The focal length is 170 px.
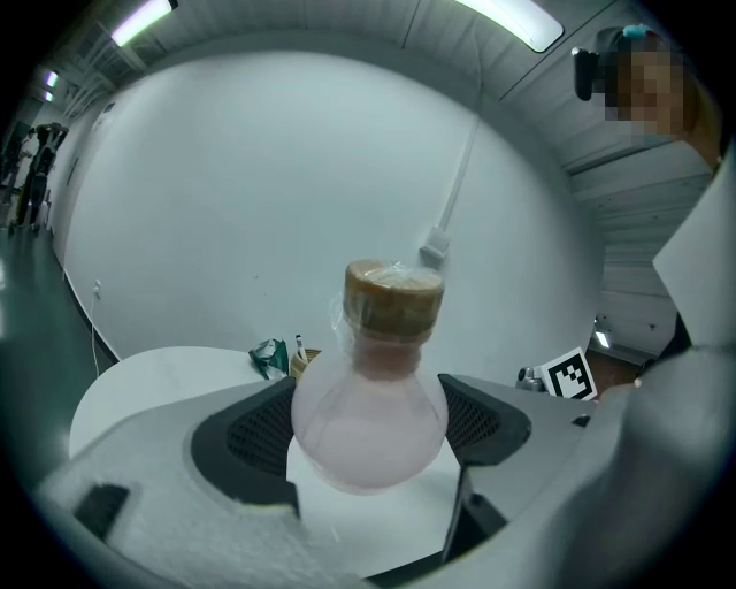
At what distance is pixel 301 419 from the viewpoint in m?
0.062

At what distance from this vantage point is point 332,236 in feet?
1.810

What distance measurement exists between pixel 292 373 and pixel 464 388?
1.596ft

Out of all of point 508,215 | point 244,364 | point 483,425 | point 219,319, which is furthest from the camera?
point 508,215

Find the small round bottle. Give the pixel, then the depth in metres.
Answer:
[368,414], 0.055 metres

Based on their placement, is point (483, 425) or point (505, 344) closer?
point (483, 425)

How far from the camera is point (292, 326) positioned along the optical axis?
555 mm

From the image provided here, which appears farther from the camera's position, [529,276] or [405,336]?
[529,276]

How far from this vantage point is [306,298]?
0.555 metres

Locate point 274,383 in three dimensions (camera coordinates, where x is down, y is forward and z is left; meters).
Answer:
(0.042, 0.070, 0.043)

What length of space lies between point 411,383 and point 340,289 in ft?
1.705

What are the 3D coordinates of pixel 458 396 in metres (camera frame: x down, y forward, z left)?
(0.045, 0.064, -0.039)

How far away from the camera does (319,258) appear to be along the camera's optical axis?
0.551 m

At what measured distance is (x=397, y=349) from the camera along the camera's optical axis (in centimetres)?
5.6

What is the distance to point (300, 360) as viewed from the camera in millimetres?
449

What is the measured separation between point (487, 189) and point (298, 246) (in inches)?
32.43

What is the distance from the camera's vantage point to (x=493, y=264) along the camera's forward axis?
25.35 inches

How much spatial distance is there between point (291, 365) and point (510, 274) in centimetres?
93.8
